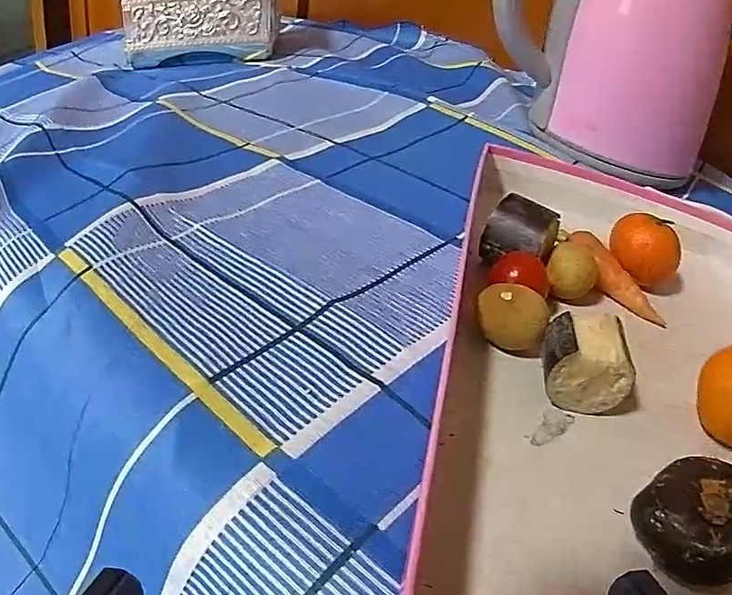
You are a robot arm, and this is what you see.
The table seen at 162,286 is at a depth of 23.1 cm.
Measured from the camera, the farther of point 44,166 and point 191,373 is point 44,166.
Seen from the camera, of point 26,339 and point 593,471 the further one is point 26,339.
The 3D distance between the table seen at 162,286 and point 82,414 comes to 6.7 cm.
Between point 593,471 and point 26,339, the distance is 24.0 cm.
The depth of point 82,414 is 18.9 cm.
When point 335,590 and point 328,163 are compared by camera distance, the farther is point 328,163.
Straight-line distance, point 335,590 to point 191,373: 9.4 cm.
